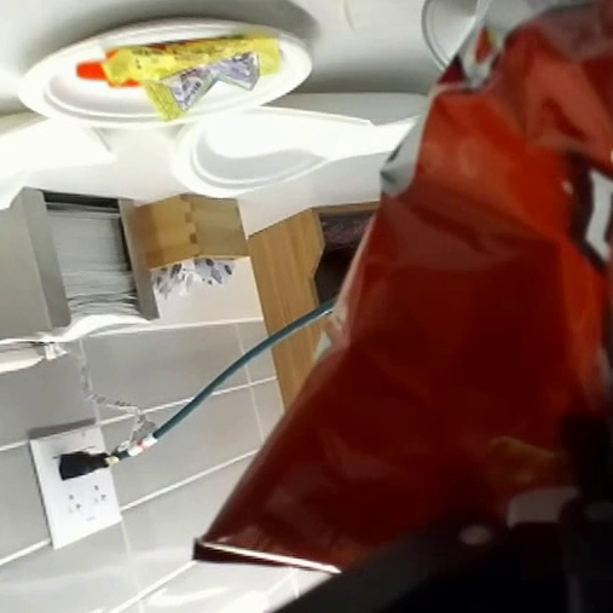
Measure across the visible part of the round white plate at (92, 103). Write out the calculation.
Real size ≈ 14.7 cm
Edge pixels: (19, 94), (307, 51)
Size in the image = √((307 − 19)² + (94 − 51)²) = 291 px
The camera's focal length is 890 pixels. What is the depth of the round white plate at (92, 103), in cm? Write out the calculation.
Distance = focal length × real size ÷ size in the image = 890 × 14.7 ÷ 291 = 45.0 cm
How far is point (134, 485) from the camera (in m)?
1.051
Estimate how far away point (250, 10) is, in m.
0.431
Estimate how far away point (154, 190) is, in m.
0.782
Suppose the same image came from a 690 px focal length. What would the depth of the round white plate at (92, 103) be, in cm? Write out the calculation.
Distance = focal length × real size ÷ size in the image = 690 × 14.7 ÷ 291 = 34.9 cm
